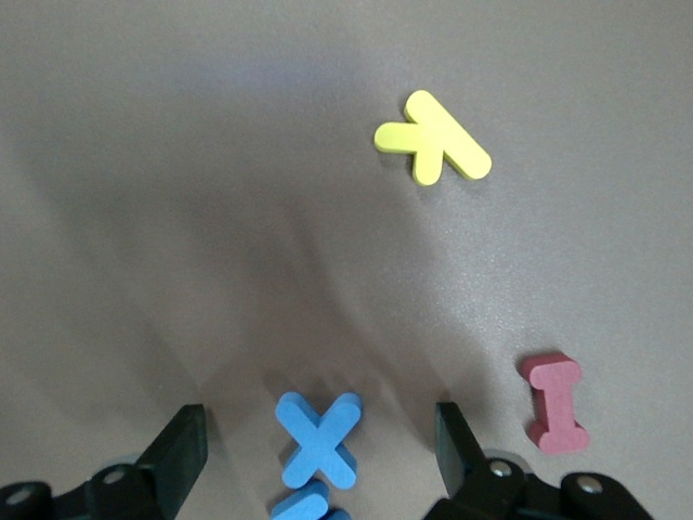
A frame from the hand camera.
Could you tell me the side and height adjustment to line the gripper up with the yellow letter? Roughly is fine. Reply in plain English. Approximately 4 cm right and 10 cm up.
